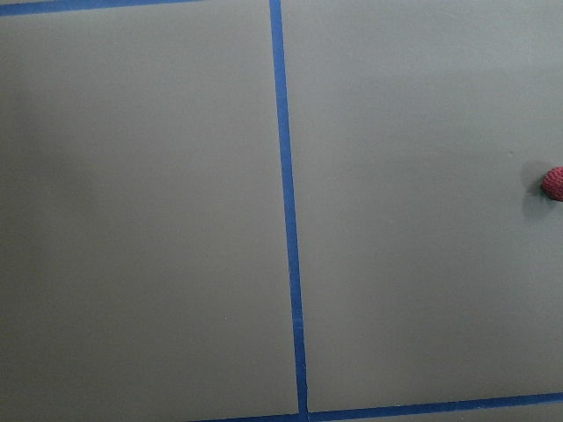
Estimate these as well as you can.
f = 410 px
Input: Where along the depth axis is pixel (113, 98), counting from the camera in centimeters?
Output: 36 cm
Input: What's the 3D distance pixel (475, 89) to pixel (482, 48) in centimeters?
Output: 4 cm
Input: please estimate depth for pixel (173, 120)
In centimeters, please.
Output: 36 cm
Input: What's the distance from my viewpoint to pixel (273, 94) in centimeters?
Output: 36 cm
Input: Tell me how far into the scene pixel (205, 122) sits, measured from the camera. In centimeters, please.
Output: 36 cm
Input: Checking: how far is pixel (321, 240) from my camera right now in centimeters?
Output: 37 cm
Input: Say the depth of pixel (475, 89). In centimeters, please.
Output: 37 cm
